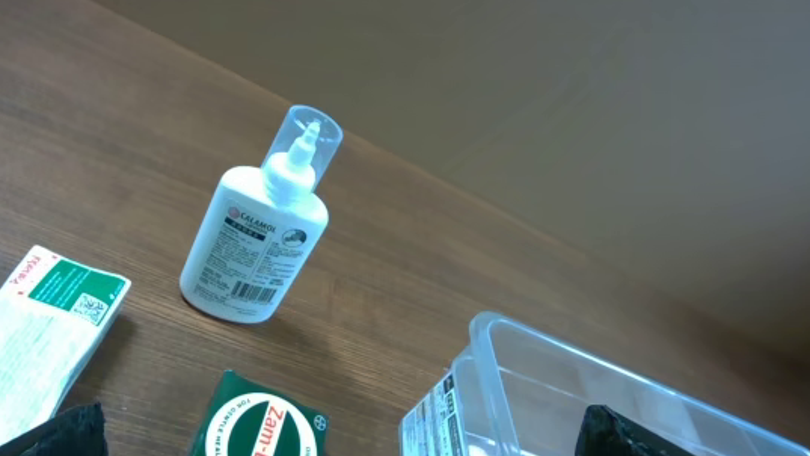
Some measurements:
To move the small white bottle at (264, 222) closer to the middle of the picture, which way would it have to go, left or right?
=> right
A scan reads the image's pixels row by row starting from the top. Which does it reach first, the small white bottle at (264, 222) or the green packet at (258, 443)?
=> the small white bottle
